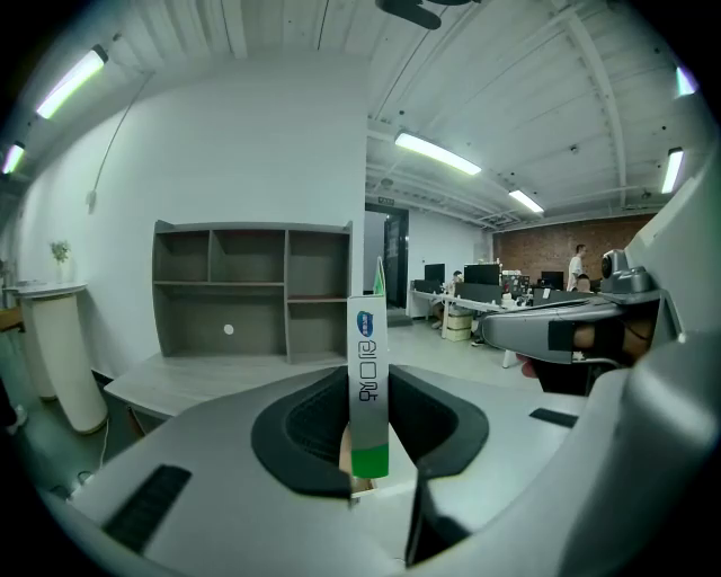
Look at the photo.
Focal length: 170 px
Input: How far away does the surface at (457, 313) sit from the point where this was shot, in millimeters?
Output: 2607mm.
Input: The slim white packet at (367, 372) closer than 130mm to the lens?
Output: Yes.
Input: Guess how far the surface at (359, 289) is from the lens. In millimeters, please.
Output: 828mm.
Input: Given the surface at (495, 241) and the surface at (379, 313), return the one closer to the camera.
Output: The surface at (379, 313).
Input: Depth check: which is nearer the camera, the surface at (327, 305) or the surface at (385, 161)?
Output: The surface at (327, 305).
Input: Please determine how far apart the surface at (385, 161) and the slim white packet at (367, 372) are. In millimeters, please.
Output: 2841mm.
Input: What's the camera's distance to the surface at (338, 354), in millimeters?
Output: 765mm.
